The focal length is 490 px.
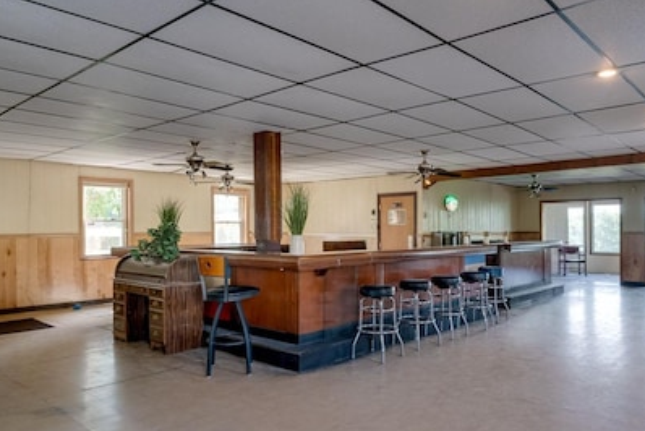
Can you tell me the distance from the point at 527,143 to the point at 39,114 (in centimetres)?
668

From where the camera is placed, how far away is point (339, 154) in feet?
27.4

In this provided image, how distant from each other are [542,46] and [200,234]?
8.45 m

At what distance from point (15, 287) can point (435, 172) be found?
23.9ft

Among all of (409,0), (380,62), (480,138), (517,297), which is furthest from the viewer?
(517,297)

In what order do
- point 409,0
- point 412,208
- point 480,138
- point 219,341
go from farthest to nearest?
point 412,208, point 480,138, point 219,341, point 409,0

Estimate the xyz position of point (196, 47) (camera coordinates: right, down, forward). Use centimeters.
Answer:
(-90, -117, 354)

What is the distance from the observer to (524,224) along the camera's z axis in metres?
16.2

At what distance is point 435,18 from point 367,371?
3.09m

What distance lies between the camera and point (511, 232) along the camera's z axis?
52.3 feet

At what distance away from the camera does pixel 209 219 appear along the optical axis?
1110 cm

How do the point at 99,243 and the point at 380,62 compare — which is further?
the point at 99,243

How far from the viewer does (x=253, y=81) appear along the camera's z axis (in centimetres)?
433

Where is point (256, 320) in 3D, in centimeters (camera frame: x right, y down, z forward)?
(-74, 117, 536)

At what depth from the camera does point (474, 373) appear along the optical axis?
15.4 feet

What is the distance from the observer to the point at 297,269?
4864mm

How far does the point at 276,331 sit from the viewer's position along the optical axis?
16.8 feet

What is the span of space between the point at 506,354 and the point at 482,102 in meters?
2.70

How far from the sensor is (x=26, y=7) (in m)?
2.80

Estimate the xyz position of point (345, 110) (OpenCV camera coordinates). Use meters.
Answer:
(0.23, -1.11, 5.47)

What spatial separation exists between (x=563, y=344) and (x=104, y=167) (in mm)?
8144

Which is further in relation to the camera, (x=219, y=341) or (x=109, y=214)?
(x=109, y=214)

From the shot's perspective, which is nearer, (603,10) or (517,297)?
(603,10)
